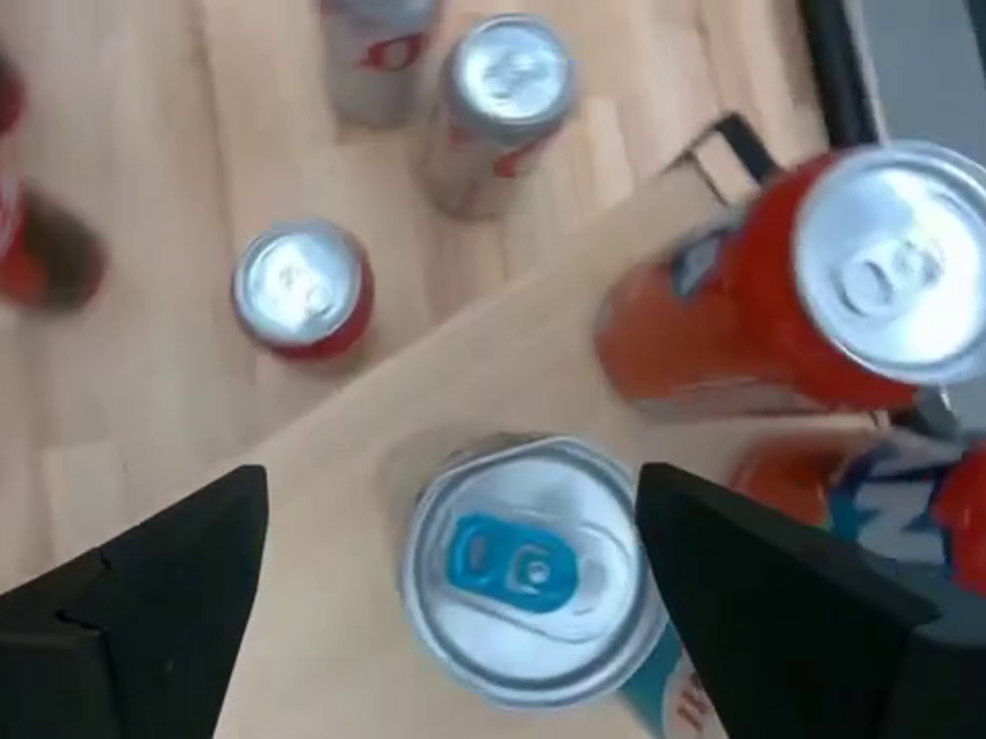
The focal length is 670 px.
1. Seen from the camera, would moving rightward make the gripper's sideways miss of the orange-red can at pixel x=851, y=296 worse?
a: yes
b: no
b: no
2. For the slowest grab of the orange-red can at pixel x=851, y=296, should the gripper parked at the right or left edge of the picture be used?
a: right
b: left
b: left
